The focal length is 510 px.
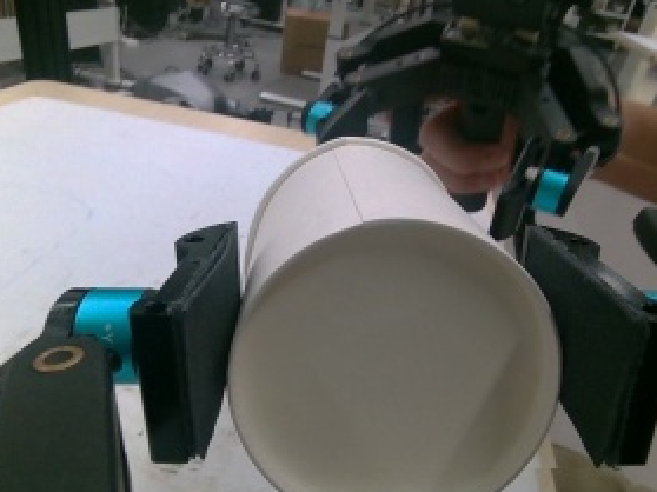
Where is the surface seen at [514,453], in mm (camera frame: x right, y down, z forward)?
(32, 35, 86)

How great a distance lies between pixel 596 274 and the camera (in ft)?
0.278

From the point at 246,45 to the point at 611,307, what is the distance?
3.763 metres

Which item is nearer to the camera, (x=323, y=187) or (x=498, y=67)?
(x=323, y=187)

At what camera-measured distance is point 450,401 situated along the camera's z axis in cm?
8.6

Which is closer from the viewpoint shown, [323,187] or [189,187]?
[323,187]

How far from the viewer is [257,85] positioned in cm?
301.7

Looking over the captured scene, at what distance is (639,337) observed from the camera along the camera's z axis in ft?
0.232

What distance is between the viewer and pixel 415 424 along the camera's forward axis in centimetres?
8.7

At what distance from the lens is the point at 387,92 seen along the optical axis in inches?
9.27

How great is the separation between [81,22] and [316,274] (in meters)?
2.588

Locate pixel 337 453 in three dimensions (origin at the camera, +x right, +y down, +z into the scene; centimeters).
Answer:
(0.2, 3.6, 8.7)

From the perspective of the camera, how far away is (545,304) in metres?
0.083

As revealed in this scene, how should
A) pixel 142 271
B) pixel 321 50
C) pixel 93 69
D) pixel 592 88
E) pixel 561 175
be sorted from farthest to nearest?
pixel 321 50 → pixel 93 69 → pixel 142 271 → pixel 592 88 → pixel 561 175

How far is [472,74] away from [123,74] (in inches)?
113.65

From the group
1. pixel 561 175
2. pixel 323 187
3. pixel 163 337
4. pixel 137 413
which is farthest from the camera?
pixel 137 413

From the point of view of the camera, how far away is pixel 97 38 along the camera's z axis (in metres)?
2.347

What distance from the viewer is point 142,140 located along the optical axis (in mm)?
505

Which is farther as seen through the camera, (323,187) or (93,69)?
(93,69)

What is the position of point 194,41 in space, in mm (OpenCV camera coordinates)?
(-966, -1474, 3710)

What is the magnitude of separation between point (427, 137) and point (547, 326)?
201 mm

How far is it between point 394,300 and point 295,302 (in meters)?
0.016
